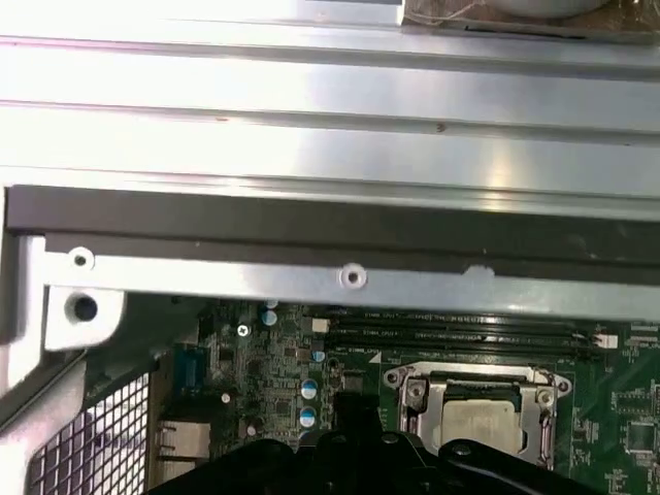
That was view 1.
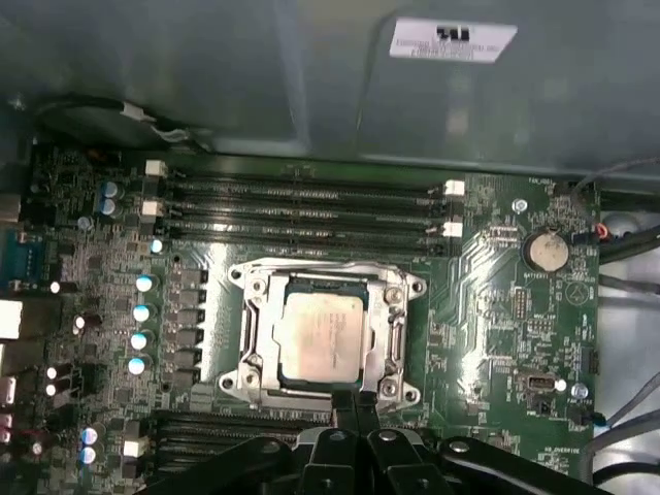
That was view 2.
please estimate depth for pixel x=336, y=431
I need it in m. That's 0.116 metres.
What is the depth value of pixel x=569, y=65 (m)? I'd say 0.114 metres.
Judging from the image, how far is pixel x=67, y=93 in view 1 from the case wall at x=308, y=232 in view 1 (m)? Best guess: 0.250 metres.
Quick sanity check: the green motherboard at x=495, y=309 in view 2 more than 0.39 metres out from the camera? Nope
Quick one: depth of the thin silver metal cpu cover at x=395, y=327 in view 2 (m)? The thin silver metal cpu cover at x=395, y=327 in view 2 sits about 0.206 metres away.
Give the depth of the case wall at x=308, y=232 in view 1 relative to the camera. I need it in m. Around 0.073 metres.
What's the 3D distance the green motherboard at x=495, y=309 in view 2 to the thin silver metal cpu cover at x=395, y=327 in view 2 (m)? Just about 0.054 metres.
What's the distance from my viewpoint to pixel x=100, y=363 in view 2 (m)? Depth: 0.209 metres.
